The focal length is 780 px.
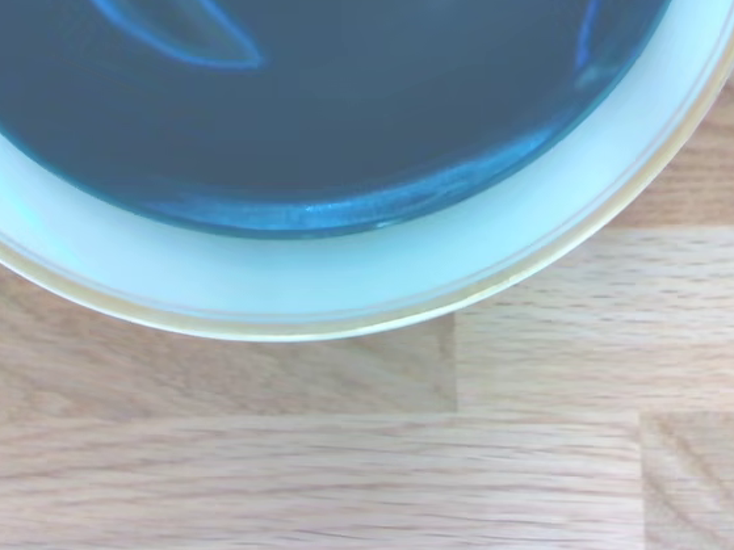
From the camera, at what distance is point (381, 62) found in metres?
0.21

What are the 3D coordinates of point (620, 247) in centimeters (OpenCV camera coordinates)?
(7.0, -0.8, 21.5)

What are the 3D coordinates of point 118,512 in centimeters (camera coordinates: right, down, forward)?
(-6.6, 6.4, 21.3)

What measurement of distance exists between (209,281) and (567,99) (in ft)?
0.34

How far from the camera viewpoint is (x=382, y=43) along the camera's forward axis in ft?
0.70

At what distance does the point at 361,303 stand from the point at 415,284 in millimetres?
15

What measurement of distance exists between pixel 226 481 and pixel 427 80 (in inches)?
4.75

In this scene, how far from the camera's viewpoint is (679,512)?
209 mm

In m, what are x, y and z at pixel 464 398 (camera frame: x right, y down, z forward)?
(0.027, 0.034, 0.213)

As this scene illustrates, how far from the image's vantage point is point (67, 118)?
8.24 inches

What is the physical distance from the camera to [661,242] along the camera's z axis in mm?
215

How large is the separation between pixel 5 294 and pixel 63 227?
3.1 cm

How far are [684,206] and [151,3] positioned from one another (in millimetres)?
155

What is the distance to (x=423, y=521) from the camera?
0.21 m

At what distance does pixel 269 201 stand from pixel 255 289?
24 millimetres

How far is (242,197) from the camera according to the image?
207 millimetres

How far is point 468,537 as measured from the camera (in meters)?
0.21

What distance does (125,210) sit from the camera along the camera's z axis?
0.20m
